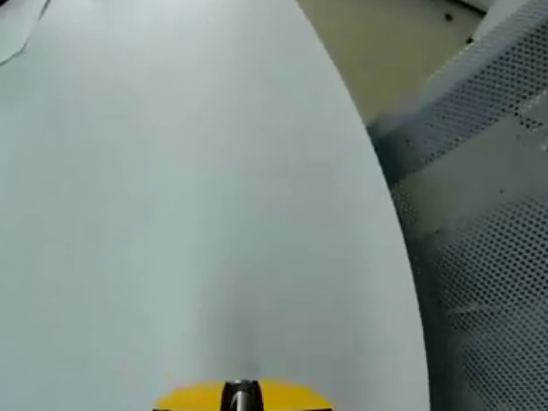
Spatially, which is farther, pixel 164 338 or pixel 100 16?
pixel 100 16

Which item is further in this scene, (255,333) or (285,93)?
(285,93)

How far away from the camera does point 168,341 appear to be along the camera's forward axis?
0.460 ft

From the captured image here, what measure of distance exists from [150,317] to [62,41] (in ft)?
1.030

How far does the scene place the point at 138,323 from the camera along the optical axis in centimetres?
14.2

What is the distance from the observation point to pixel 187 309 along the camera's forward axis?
148mm

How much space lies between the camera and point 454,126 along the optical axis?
0.170 meters

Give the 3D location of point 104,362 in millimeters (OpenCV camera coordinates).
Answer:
(-96, 88, 131)

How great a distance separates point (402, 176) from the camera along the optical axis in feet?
0.731

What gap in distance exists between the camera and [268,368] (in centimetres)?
14.0

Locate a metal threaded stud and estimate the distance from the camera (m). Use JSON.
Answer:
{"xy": [241, 403], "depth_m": 0.078}

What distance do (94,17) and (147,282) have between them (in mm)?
314

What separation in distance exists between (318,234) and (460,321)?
0.424 ft

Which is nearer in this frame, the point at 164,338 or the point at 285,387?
the point at 285,387

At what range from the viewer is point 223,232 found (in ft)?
0.543

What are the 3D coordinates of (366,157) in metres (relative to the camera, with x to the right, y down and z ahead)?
(0.063, -0.033, 0.192)

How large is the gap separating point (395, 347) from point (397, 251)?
57 millimetres

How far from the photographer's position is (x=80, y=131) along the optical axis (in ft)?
0.608
